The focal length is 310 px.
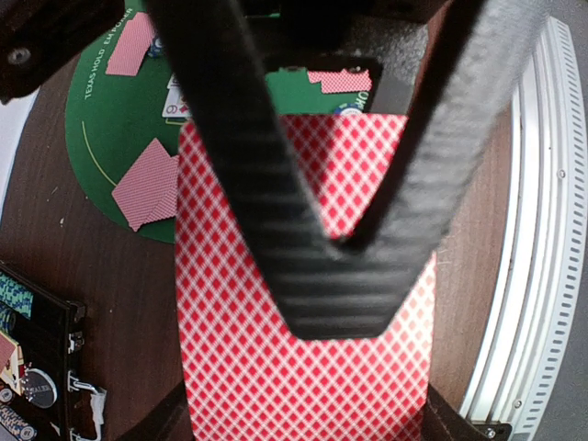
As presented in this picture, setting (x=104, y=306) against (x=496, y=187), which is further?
(x=104, y=306)

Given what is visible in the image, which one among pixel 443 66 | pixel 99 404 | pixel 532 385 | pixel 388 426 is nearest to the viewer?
pixel 443 66

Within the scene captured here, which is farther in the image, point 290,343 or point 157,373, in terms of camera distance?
point 157,373

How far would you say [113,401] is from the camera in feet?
0.983

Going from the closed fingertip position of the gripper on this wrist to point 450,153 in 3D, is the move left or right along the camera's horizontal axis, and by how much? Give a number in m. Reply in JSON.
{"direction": "right", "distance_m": 0.018}

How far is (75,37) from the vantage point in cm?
6.3

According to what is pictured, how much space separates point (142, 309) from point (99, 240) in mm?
101

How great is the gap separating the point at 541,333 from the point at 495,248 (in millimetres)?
121

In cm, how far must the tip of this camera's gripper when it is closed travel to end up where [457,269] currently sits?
24.5

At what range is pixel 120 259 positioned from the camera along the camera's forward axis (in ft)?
1.024

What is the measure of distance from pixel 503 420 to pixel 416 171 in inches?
15.16

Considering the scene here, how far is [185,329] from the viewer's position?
0.069 meters

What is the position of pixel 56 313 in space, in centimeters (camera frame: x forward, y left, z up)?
(28.2, 29.6, -10.1)

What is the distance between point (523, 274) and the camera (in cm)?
27.4

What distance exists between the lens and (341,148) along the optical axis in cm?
6.9

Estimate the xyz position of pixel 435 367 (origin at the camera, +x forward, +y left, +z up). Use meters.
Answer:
(0.276, -0.137, -0.141)

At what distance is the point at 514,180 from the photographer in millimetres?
284

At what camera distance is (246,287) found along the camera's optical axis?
0.069m

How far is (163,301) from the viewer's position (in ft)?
0.998

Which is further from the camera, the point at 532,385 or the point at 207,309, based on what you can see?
the point at 532,385

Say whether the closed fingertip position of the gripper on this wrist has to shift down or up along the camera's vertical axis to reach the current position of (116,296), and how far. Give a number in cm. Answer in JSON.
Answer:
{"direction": "down", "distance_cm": 2.4}

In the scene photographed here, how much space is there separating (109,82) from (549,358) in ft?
2.164

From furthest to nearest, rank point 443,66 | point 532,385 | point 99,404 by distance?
point 99,404 → point 532,385 → point 443,66

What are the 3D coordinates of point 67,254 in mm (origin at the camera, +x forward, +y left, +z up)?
(320, 303, -33)

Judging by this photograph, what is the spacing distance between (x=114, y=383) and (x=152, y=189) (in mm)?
244

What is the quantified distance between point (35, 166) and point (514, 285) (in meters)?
0.651

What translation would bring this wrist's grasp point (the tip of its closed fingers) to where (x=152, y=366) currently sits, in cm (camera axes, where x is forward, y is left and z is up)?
(20.6, 17.1, -10.2)
